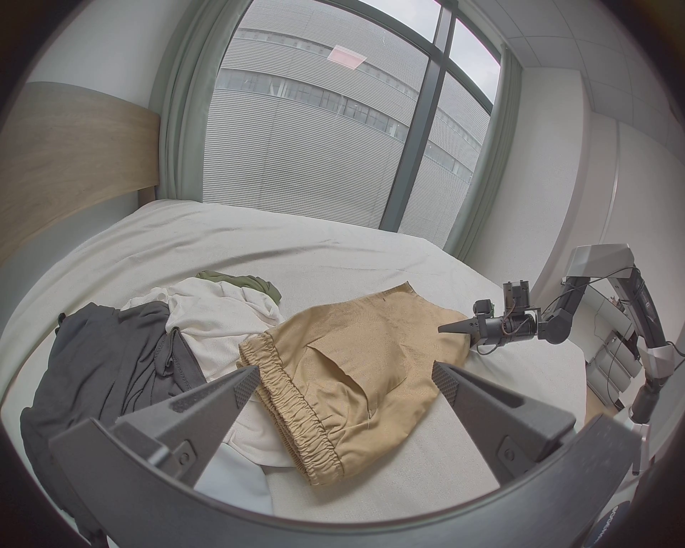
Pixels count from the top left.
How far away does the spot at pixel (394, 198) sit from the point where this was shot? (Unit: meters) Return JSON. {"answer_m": 1.364}
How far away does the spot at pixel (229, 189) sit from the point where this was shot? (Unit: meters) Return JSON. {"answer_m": 0.941}
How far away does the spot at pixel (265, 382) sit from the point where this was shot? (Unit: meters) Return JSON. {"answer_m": 0.141}
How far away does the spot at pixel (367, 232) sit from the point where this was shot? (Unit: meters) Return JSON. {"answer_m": 1.112}
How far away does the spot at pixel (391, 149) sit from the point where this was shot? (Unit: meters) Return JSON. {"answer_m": 1.209}
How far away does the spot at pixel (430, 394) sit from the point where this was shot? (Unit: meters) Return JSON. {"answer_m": 0.213}
